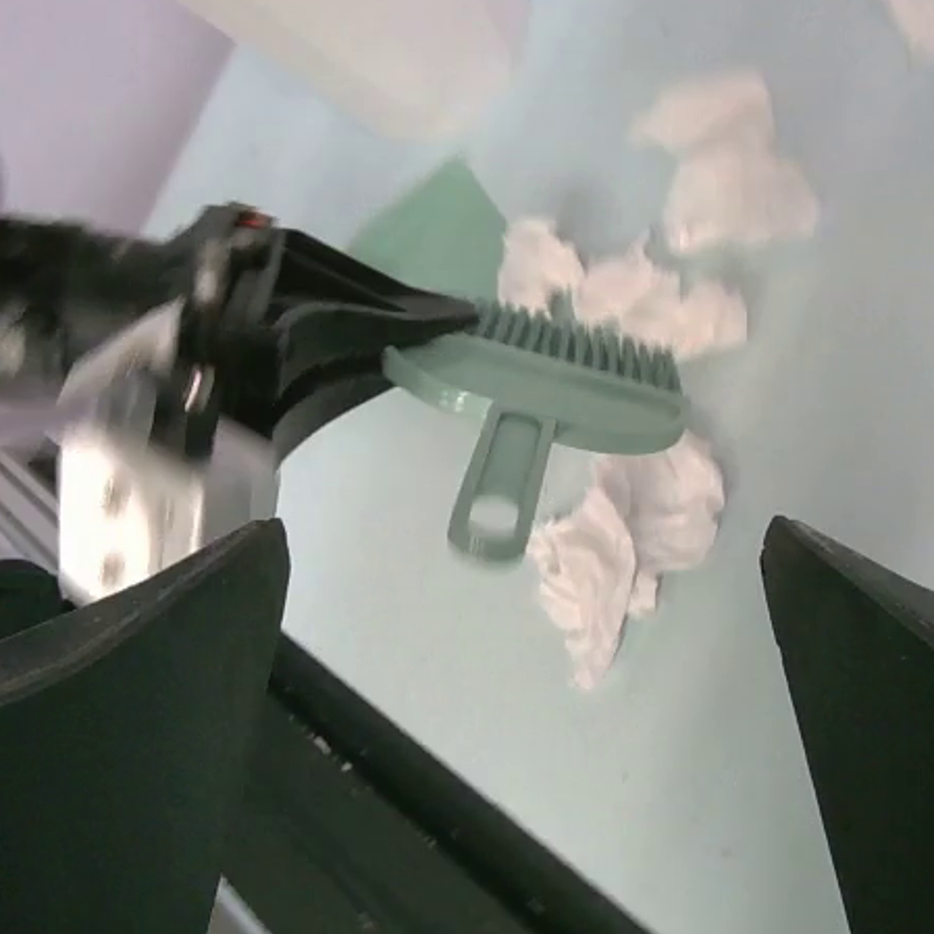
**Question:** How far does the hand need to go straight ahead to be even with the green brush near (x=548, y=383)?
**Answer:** The remaining forward travel before the fingers are even with the green brush near (x=548, y=383) is 12.6 cm.

